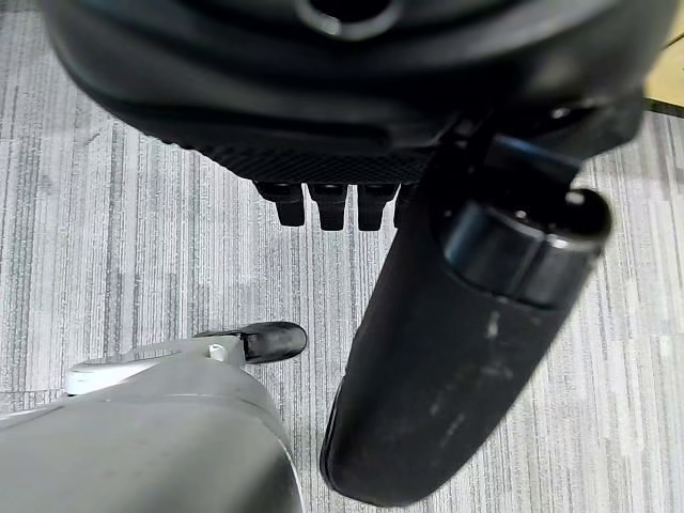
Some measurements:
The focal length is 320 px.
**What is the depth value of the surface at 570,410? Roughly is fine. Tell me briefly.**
The surface at 570,410 has a depth from the camera of 74 centimetres.

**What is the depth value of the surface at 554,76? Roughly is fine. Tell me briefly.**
The surface at 554,76 has a depth from the camera of 4 centimetres.

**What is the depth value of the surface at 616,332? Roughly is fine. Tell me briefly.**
The surface at 616,332 has a depth from the camera of 80 centimetres.

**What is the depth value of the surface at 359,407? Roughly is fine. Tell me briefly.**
The surface at 359,407 has a depth from the camera of 6 centimetres.

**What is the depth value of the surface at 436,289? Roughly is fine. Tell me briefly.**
The surface at 436,289 has a depth from the camera of 5 centimetres.

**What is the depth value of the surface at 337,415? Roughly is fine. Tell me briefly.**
The surface at 337,415 has a depth from the camera of 7 centimetres.

